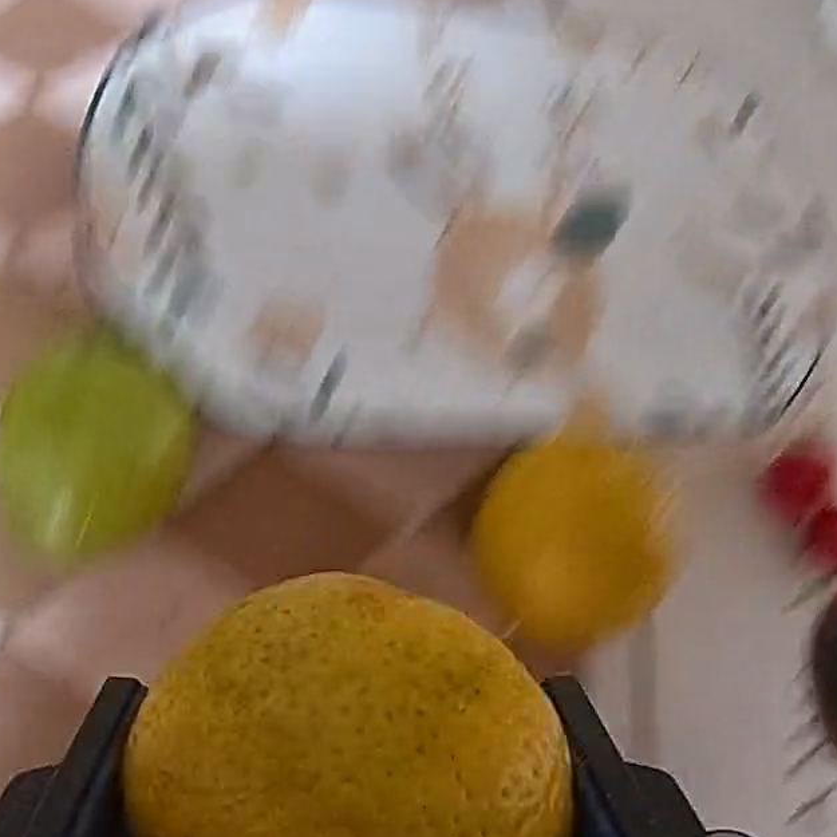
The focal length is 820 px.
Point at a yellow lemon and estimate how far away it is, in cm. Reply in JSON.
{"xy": [573, 540], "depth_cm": 21.8}
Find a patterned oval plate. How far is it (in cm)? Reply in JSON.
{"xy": [439, 212], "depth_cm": 27.8}
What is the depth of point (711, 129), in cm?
29.7
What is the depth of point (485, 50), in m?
0.278
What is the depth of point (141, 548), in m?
0.249
